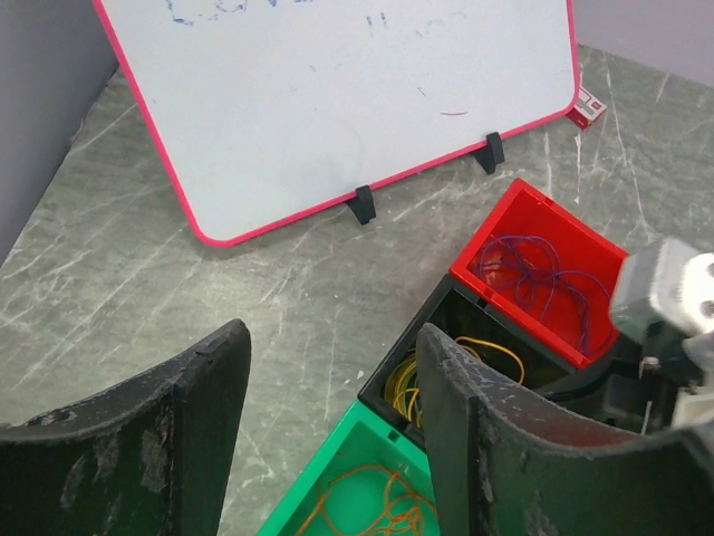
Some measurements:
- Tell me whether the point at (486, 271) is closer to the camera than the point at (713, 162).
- Yes
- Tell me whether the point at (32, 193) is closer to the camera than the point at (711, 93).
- Yes
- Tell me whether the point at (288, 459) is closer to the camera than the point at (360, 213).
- Yes
